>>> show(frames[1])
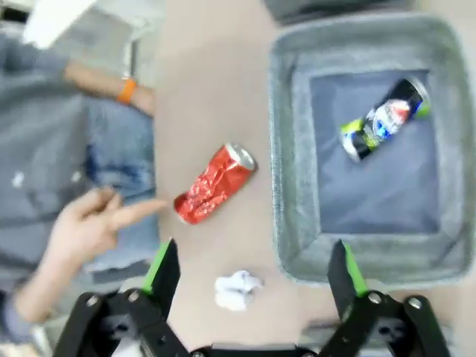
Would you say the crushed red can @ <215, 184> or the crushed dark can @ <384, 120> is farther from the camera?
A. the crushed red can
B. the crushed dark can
A.

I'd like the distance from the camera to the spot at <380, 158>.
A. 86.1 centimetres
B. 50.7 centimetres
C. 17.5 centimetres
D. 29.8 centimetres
D.

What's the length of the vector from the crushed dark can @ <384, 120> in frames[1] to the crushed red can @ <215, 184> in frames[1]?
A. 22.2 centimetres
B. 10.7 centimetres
A.

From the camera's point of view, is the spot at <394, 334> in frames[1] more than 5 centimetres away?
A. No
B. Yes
B.

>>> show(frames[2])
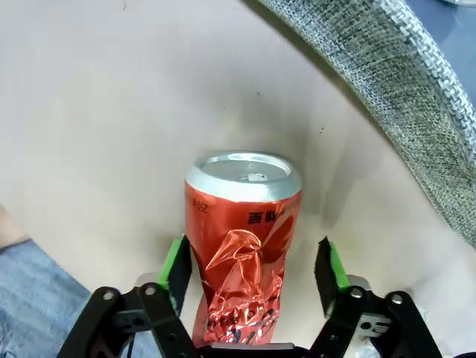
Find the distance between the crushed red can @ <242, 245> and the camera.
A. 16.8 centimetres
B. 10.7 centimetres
B.

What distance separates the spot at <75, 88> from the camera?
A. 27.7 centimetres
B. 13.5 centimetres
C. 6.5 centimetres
B.

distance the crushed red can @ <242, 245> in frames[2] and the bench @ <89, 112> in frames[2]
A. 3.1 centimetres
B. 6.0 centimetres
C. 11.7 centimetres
C.

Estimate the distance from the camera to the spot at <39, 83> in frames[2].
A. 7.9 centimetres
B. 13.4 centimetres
B.

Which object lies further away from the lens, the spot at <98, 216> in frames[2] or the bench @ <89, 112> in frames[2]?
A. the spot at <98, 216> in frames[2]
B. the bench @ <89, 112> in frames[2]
A.

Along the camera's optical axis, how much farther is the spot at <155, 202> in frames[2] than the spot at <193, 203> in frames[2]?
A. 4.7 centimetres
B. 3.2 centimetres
A.

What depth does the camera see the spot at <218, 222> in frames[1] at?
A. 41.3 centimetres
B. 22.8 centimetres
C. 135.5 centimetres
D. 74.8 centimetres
A.

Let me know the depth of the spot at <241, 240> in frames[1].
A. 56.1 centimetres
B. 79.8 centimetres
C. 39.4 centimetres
C.

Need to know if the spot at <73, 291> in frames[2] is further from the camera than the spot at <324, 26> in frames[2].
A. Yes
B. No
A.

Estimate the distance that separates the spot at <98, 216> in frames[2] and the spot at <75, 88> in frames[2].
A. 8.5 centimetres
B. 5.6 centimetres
A.

